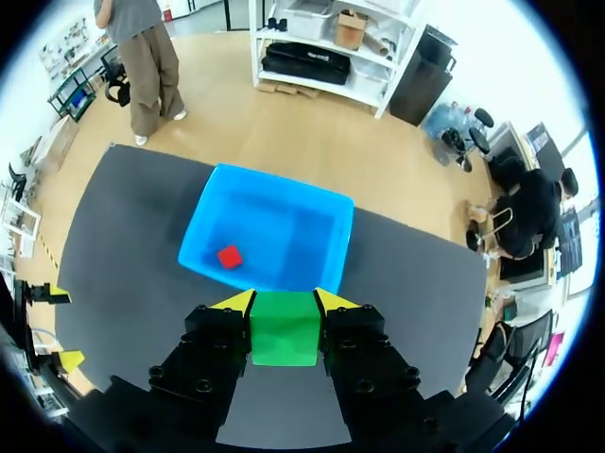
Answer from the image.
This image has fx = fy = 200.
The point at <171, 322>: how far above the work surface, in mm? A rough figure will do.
~0mm
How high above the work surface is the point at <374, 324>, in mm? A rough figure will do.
~252mm
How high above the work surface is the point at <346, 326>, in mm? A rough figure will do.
~251mm
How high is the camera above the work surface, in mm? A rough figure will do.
~334mm
